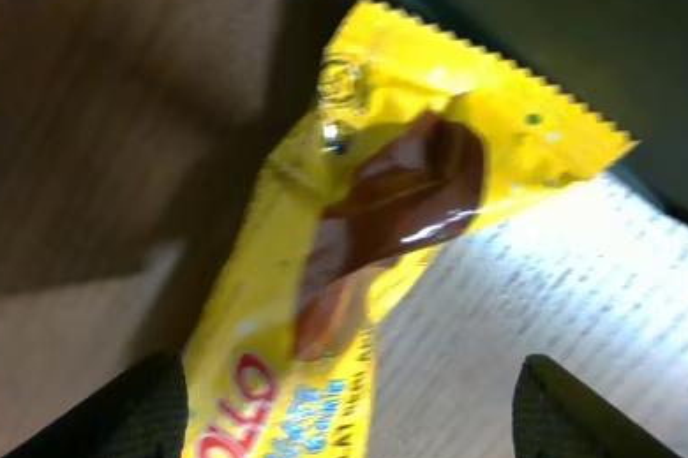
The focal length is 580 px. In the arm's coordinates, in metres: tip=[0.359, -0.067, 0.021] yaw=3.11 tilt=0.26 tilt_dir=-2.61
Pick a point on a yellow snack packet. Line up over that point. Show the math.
Yellow snack packet: pixel (441, 138)
Spot straight below the gripper: (334, 361)
Error right in the image ~ 0.020 m
Error up in the image ~ 0.038 m
Image right, in the arm's axes = (cos(yaw), sin(yaw)) = (cos(3.11), sin(3.11)) = (-1.000, 0.032)
Image up, in the arm's axes = (-sin(yaw), cos(yaw)) = (-0.032, -1.000)
Move = error right * image right + error up * image up = 0.020 * (-1.000, 0.032) + 0.038 * (-0.032, -1.000) = (-0.021, -0.037) m
New position = tip + move = (0.359, -0.067) + (-0.021, -0.037) = (0.338, -0.104) m
Length of the move = sqrt((-0.021)**2 + (-0.037)**2) = 0.043 m
Lined up before moving (within 0.02 m)? 0.043 >= 0.02, so no
